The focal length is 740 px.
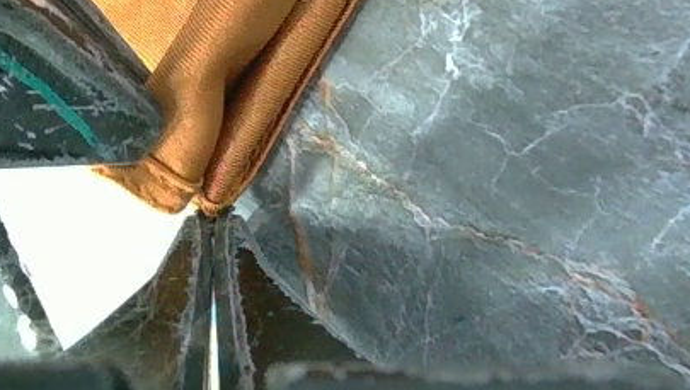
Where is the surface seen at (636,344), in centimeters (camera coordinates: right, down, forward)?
(4.1, 2.1, 11.6)

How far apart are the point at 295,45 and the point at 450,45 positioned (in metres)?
0.028

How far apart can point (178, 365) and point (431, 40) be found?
0.251ft

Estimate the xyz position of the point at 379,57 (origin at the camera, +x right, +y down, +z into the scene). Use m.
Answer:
(0.006, -0.025, 0.135)

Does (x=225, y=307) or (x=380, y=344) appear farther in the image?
(x=380, y=344)

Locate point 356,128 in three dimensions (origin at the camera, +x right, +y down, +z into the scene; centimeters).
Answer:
(0.2, -1.2, 13.8)

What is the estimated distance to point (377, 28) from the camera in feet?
0.440

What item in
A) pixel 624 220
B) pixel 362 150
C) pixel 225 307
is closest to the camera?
pixel 225 307

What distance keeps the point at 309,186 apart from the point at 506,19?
0.156 ft

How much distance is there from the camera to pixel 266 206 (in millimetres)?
150

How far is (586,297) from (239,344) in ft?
0.195

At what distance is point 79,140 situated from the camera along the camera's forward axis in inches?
4.41

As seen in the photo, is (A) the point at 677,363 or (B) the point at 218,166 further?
(B) the point at 218,166

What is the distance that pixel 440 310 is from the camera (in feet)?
0.433

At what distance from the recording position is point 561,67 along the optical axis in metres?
0.118

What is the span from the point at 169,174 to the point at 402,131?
4.6cm

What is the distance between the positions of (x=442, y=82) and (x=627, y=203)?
0.113 ft

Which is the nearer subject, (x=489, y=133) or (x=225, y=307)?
(x=225, y=307)

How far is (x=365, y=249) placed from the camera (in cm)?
13.9

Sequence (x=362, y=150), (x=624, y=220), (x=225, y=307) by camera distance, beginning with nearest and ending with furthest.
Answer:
1. (x=225, y=307)
2. (x=624, y=220)
3. (x=362, y=150)

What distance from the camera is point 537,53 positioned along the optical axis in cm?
12.0

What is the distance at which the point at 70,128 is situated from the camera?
0.108 meters

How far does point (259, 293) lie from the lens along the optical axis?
0.328 feet
